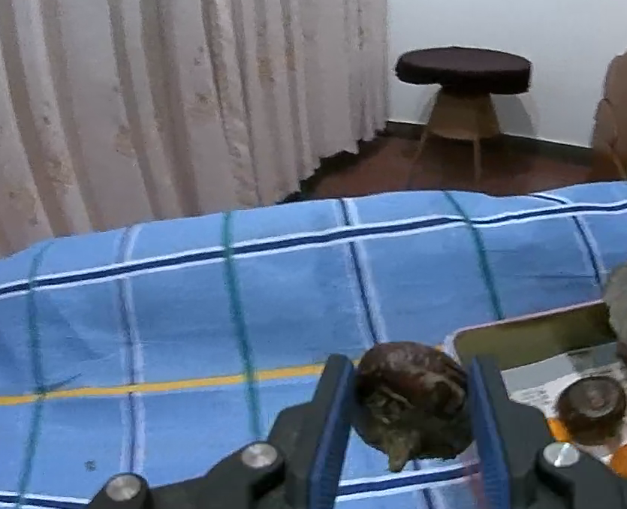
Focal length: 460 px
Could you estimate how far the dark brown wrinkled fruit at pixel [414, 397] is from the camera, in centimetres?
Roughly 11.1 centimetres
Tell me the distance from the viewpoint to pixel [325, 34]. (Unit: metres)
Roughly 1.780 metres
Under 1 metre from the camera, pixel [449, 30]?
No
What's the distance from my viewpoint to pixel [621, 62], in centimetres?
Roughly 134.2 centimetres
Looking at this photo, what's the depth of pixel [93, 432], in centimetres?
Roughly 24.1 centimetres
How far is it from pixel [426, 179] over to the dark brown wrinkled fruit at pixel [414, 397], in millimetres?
Roughly 1956 millimetres
